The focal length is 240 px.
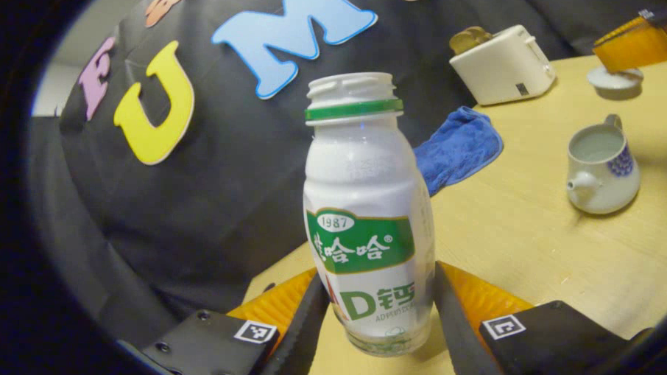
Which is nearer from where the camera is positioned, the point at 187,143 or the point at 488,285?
the point at 488,285

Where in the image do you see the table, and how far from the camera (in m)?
[549, 249], 0.150 m

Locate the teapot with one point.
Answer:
(602, 167)

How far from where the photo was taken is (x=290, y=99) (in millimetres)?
576

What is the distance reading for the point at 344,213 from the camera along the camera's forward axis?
88mm

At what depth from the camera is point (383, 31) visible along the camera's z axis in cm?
51.4

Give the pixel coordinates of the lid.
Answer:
(614,78)

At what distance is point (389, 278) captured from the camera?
0.313 feet

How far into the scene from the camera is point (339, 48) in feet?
1.749

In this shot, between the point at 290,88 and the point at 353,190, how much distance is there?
0.578 meters

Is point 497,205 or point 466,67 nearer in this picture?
point 497,205

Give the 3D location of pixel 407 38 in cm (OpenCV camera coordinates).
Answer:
(19.4, -48.1, 51.9)

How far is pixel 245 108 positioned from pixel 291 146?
17.9 centimetres

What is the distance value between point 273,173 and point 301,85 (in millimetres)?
280

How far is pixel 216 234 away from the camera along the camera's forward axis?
27.71 inches

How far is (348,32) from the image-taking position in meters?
0.516

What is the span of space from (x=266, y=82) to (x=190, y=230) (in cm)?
59.7

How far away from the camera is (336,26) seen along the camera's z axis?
20.05 inches

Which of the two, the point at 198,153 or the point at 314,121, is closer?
the point at 314,121

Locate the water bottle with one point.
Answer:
(366, 213)

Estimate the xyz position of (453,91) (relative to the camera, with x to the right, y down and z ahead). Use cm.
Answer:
(34.2, -31.6, 56.7)
